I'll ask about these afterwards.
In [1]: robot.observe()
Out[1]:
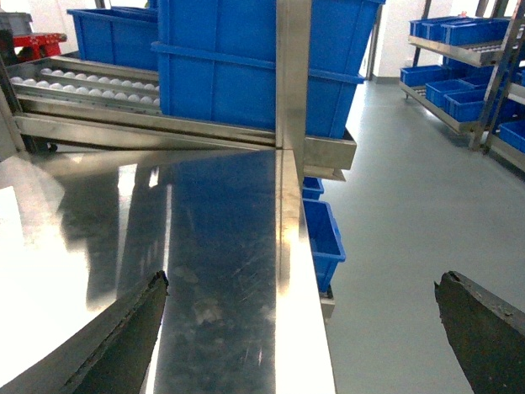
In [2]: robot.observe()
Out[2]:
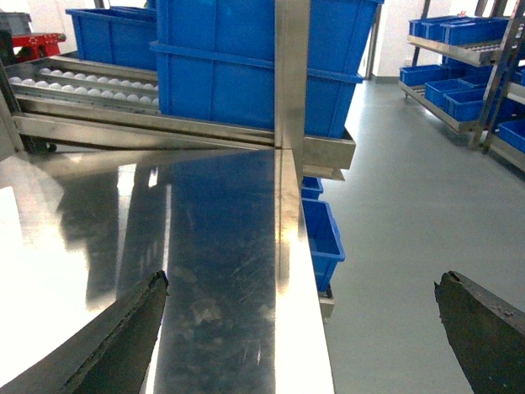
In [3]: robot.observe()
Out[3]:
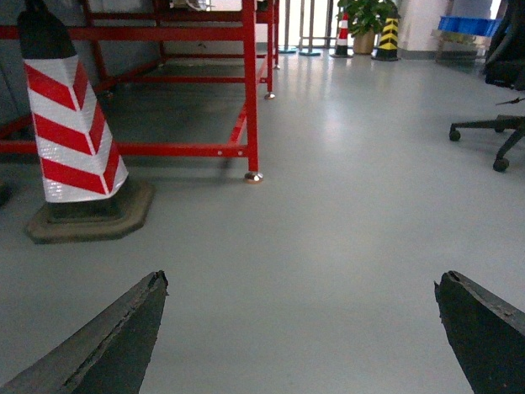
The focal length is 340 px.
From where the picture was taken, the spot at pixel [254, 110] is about 124 cm away.
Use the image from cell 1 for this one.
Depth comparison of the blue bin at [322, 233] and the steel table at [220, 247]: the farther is the blue bin.
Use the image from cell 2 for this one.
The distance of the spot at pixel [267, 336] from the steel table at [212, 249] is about 15 cm.
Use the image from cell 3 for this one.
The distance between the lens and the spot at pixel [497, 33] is 153 cm.
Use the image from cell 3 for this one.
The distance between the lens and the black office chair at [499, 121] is 169 cm.
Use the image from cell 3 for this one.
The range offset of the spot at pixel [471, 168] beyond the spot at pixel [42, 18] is 62 cm.
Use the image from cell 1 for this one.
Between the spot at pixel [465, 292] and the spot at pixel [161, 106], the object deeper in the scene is the spot at pixel [161, 106].
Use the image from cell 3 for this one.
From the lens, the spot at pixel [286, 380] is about 67 cm away.
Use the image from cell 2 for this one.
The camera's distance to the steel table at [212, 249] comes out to 44 cm.
